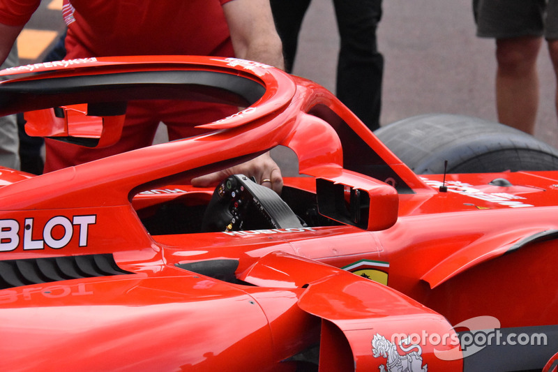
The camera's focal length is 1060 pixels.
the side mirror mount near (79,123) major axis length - 22.9cm
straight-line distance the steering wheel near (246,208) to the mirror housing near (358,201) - 36.1cm
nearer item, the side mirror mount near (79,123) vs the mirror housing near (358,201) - The mirror housing
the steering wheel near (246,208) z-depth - 232.8cm
